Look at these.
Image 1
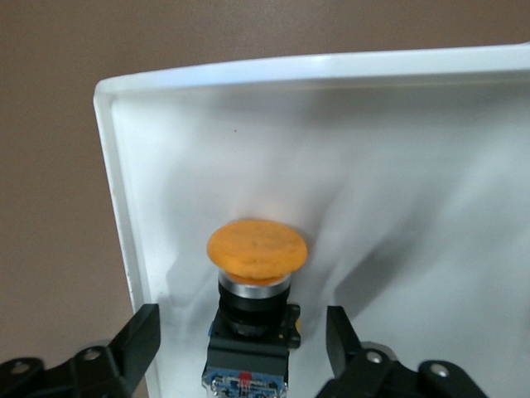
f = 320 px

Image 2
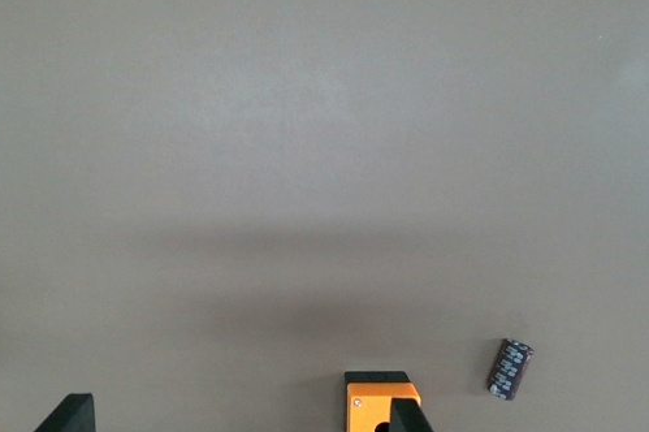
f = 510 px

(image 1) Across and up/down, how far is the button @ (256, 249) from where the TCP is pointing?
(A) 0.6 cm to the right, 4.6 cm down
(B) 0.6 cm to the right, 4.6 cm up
(B) 0.6 cm to the right, 4.6 cm up
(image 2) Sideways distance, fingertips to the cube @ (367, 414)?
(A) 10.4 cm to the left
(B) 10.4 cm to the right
(B) 10.4 cm to the right
